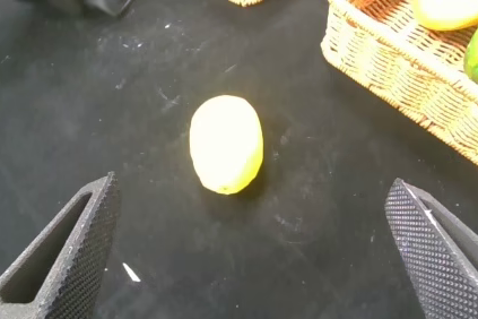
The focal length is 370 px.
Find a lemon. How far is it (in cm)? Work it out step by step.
Location: (226, 143)
Endpoints: (226, 95), (226, 194)
Apparent size = 194 - 95 = 99 px
Actual size ≈ 8.4 cm
Distance from the camera = focal length · actual size / apparent size = 370 · 8.4 / 99 = 31.4 cm
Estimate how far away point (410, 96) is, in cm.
30.2
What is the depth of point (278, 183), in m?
0.319
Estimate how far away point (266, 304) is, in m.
0.290
